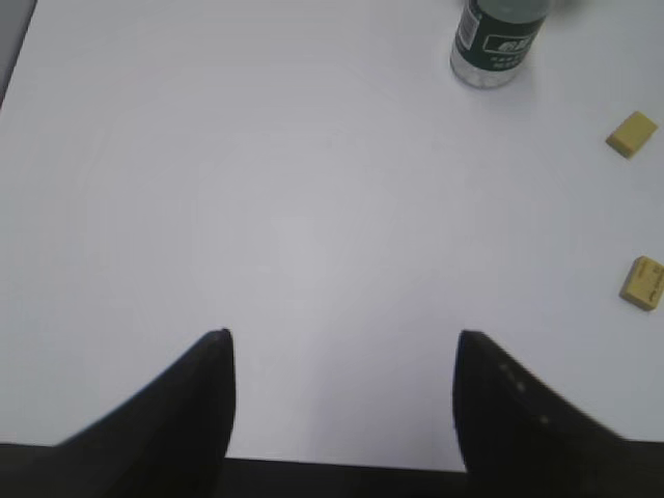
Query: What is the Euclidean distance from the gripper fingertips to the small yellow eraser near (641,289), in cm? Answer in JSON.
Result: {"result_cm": 31.5}
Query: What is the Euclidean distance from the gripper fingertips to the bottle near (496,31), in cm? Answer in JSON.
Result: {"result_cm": 32.5}
